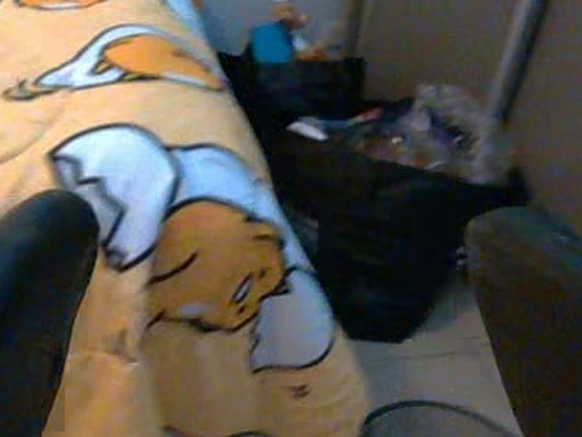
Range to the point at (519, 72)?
The depth is 115.6 cm.
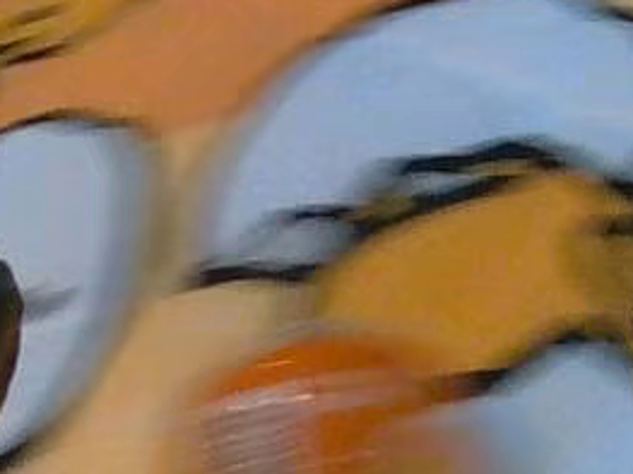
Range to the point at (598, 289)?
The depth is 23.1 cm.
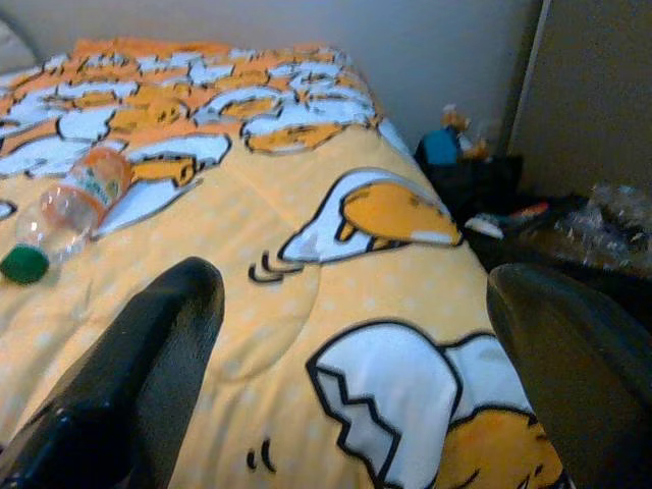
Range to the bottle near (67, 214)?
The depth is 39.1 cm.
